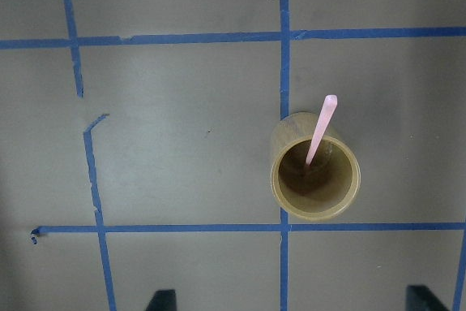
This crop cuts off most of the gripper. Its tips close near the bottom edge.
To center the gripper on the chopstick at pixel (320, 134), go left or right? Right, judging by the image.
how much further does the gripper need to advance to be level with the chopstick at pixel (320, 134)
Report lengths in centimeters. Around 14.5 centimeters forward.
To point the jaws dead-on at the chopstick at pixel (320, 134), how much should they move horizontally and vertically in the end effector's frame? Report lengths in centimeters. Go 3.5 centimeters right and 6.5 centimeters up.
